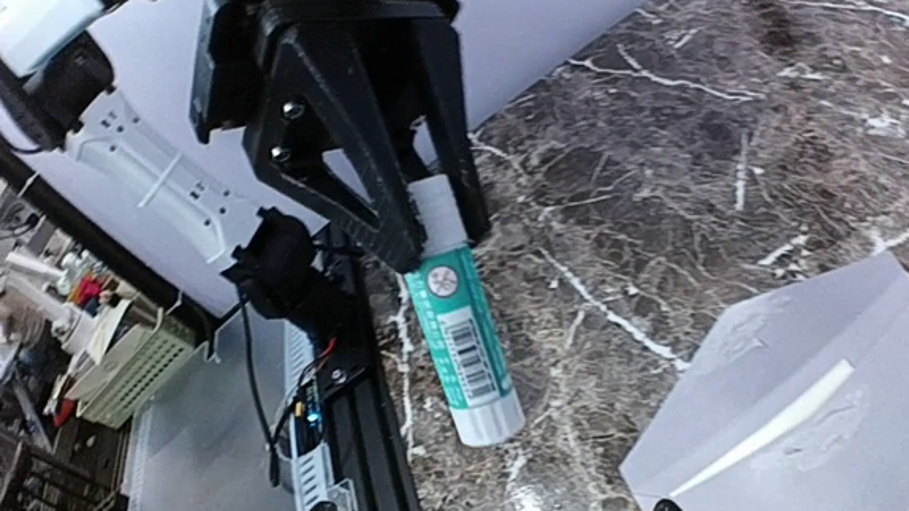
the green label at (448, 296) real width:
2.1 centimeters.
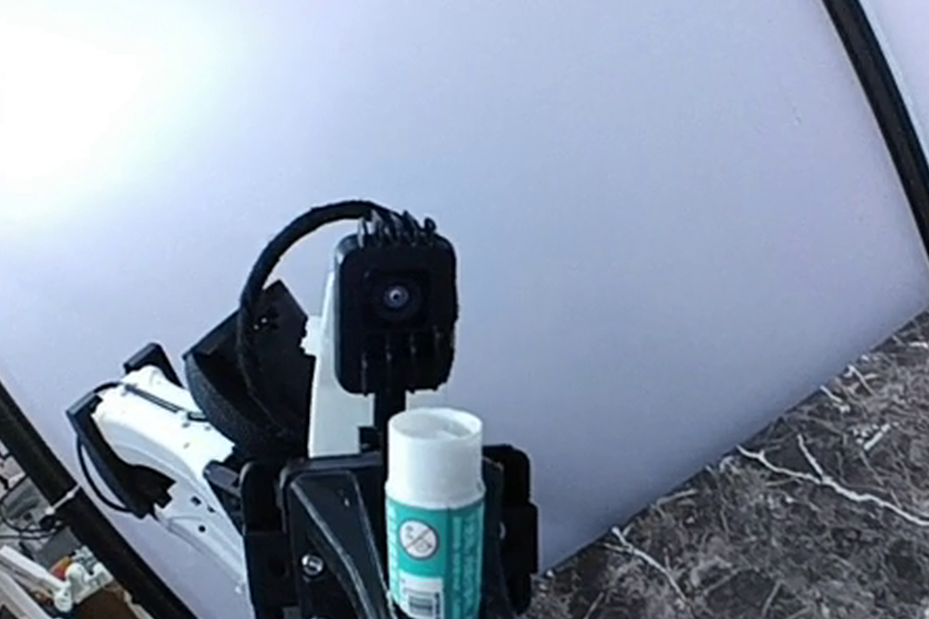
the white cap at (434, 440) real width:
2.0 centimeters.
